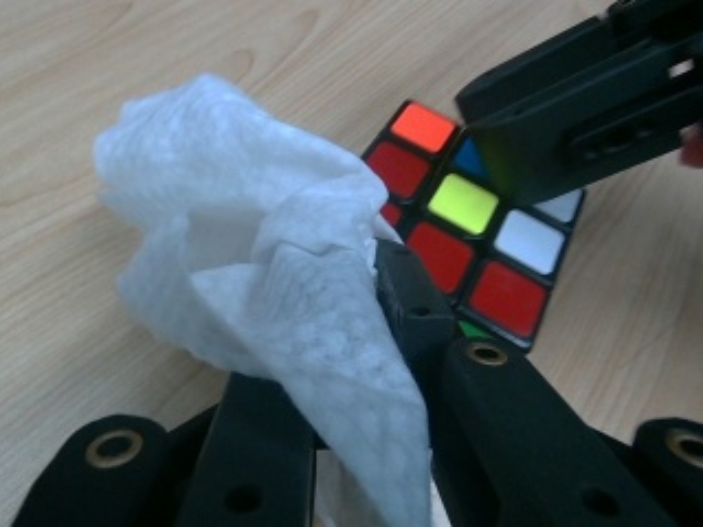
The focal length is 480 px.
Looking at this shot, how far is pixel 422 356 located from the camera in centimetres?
7.5

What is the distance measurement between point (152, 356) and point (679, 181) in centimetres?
23.6

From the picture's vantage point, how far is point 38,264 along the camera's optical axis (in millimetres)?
146

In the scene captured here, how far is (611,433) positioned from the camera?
0.159m

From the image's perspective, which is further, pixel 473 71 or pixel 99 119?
pixel 473 71

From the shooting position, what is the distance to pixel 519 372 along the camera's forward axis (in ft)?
0.229

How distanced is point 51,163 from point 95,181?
1.9 centimetres

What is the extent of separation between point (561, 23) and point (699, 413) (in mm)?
217

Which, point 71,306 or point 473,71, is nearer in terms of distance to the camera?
point 71,306

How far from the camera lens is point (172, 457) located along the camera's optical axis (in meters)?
0.060

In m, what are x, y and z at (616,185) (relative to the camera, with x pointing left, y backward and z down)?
(-0.115, -0.218, -0.034)

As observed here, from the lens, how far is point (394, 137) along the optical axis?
0.413 feet

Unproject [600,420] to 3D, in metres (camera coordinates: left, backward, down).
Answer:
(-0.080, -0.161, 0.051)

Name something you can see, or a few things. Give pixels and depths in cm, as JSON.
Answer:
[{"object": "wipe", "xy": [271, 273], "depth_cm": 7.2}]

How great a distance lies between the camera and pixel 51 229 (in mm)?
153

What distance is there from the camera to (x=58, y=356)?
133 millimetres

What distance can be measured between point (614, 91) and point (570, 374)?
9.9 cm

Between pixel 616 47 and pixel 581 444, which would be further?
pixel 616 47
